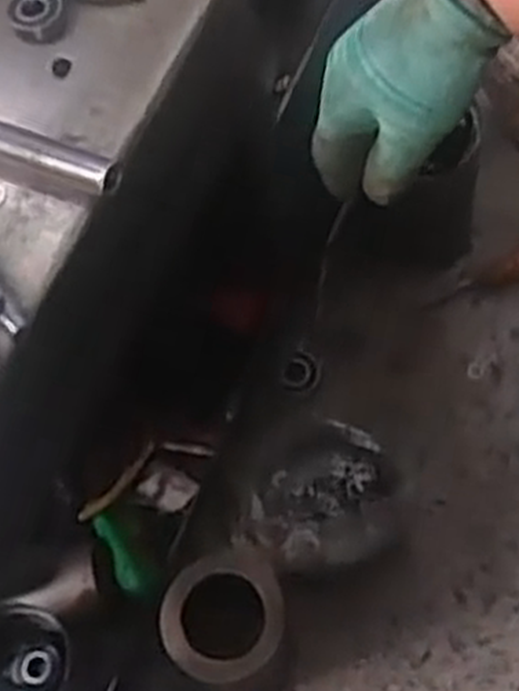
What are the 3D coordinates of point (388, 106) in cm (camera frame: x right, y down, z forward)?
(6.8, -12.6, 54.4)

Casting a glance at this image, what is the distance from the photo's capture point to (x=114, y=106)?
1.955ft

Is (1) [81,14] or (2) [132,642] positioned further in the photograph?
(2) [132,642]

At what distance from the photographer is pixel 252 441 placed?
950 millimetres

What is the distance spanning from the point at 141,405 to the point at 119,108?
0.392 meters

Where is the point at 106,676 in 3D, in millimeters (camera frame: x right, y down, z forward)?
(-123, 267, 896)

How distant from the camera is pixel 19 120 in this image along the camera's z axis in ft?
1.993

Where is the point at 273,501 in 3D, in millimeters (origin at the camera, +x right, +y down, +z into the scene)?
(13, 135, 937)

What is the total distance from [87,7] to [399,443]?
0.493 metres

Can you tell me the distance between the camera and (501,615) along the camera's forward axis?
873 millimetres

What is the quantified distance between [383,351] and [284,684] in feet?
1.022

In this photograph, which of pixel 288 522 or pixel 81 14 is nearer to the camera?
pixel 81 14

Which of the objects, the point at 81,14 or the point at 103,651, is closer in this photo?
the point at 81,14

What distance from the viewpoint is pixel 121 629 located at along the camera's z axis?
2.969 ft

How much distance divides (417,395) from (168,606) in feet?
1.059

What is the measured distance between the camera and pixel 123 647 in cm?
90.5

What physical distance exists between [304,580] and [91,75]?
464 mm

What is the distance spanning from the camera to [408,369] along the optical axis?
1.000m

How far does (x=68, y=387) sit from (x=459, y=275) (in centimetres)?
39.6

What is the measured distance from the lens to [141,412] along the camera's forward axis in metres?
0.938

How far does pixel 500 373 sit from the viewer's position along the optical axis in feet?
3.189
